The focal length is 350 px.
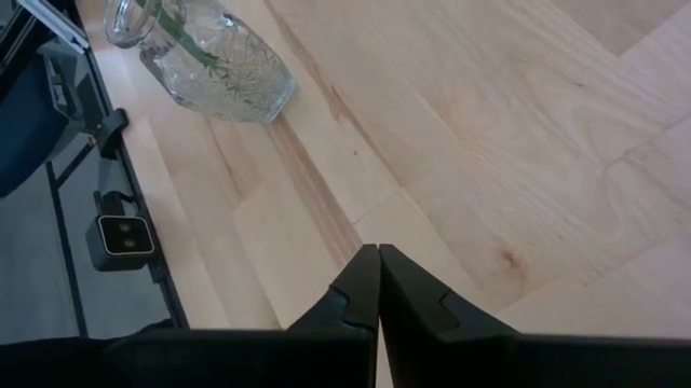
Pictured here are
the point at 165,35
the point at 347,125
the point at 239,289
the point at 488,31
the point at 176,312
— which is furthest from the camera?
the point at 176,312

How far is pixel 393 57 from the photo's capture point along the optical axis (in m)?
0.26

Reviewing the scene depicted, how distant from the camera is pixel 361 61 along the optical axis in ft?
0.89

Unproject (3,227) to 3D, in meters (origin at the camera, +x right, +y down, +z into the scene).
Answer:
(-1.511, 0.142, 1.523)

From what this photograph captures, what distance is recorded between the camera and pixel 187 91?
0.22 meters

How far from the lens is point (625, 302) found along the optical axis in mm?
179

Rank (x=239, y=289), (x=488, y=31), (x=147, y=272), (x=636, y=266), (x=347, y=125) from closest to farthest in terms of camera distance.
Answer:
(x=636, y=266)
(x=488, y=31)
(x=347, y=125)
(x=239, y=289)
(x=147, y=272)

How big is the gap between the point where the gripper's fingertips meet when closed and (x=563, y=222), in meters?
0.14

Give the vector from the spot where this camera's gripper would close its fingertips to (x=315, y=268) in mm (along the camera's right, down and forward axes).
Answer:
(-33, 37, 154)

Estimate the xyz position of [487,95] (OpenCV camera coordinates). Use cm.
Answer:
(9.1, -6.5, 22.4)

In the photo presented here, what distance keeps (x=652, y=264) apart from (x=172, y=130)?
1.315 feet

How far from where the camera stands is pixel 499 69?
0.22 m

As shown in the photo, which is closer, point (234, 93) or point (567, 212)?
point (567, 212)

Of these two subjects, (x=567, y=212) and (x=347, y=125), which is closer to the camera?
(x=567, y=212)

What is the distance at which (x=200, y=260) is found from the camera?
0.32 m

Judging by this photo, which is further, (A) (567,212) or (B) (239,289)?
(B) (239,289)

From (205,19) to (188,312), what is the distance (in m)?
0.25

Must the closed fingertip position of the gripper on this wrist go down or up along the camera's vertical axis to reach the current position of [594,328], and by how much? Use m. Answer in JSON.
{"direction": "down", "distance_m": 0.052}

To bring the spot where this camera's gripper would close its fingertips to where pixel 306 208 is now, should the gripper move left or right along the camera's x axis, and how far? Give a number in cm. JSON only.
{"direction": "left", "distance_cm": 4.2}

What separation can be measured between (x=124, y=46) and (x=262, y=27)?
0.499ft

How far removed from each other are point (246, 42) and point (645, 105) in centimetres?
23.5

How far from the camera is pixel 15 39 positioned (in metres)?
0.54

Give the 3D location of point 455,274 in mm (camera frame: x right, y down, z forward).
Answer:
(69, 49, 218)

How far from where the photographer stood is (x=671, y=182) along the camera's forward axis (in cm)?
17.7

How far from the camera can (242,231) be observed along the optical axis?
30.1cm

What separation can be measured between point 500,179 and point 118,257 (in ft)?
1.04

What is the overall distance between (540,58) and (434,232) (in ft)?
0.41
